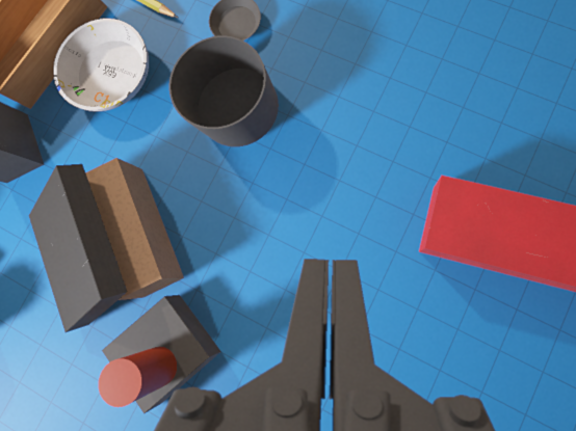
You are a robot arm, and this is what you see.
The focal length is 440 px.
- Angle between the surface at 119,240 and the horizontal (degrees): 0
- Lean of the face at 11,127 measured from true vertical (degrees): 0
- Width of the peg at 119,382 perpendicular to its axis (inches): 1.3
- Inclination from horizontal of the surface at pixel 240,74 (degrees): 2
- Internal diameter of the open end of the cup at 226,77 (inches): 3.2
